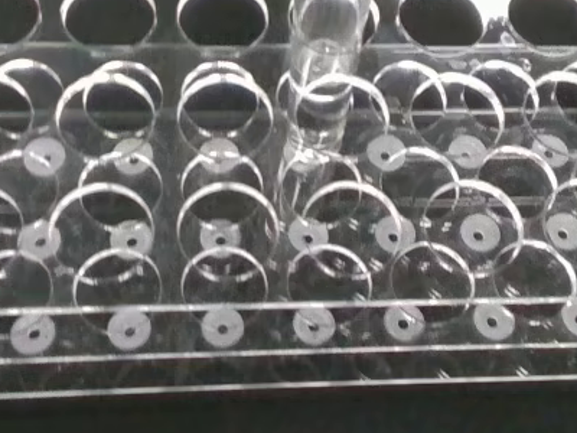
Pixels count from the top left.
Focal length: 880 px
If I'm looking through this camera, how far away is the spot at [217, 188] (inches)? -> approx. 9.8 in
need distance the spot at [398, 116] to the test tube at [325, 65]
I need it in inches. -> approx. 1.1 in
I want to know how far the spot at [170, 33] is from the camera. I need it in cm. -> approx. 26.7 cm
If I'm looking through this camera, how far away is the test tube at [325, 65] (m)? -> approx. 0.257 m
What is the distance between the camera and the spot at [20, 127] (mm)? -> approx. 250 mm
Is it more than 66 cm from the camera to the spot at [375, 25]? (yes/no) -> no
